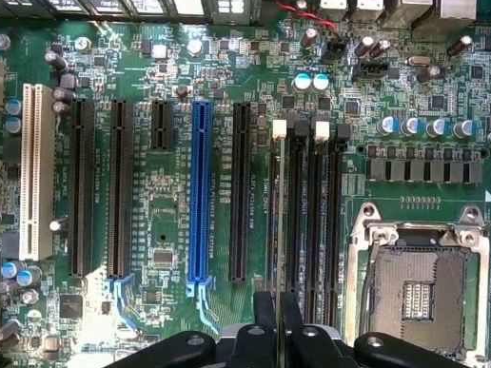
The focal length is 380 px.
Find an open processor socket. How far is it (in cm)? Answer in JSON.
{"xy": [417, 290], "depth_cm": 19.6}
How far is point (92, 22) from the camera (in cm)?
19.3
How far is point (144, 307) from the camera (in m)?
0.196
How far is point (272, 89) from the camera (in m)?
0.195
